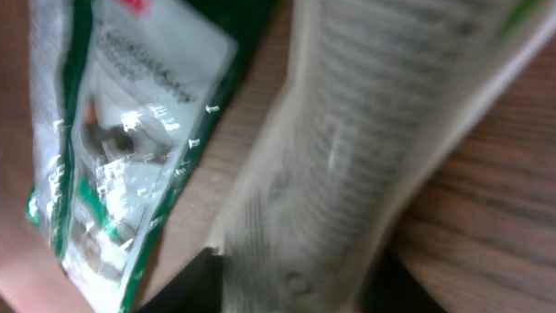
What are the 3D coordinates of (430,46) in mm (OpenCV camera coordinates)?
(36, -26, 70)

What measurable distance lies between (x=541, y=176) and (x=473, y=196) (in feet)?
0.05

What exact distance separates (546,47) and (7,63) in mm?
316

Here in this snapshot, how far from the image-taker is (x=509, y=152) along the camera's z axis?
7.1 cm

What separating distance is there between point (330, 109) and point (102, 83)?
10.4 centimetres

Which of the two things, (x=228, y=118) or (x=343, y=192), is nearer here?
(x=343, y=192)

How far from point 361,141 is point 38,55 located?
176 mm

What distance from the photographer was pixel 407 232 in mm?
91

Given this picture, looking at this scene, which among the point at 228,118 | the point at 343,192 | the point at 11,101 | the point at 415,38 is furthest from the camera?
the point at 11,101

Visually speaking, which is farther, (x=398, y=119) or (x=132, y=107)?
(x=132, y=107)

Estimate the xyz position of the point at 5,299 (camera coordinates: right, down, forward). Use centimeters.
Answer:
(-49.6, 26.0, 53.9)

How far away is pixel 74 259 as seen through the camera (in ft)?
0.69

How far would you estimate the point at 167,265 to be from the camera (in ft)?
0.59

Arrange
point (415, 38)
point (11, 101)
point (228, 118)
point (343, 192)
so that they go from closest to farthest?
point (415, 38) < point (343, 192) < point (228, 118) < point (11, 101)

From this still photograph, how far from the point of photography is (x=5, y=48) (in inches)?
8.73

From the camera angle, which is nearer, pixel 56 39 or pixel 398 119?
pixel 398 119

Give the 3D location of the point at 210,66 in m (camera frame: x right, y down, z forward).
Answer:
(-0.025, -0.033, 0.110)

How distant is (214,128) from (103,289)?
16.4cm

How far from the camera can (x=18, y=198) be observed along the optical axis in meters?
0.32

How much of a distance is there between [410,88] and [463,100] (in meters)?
0.01

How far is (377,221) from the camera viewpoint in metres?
0.09

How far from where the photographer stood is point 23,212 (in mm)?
321

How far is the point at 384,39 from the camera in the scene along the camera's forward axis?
0.07 metres
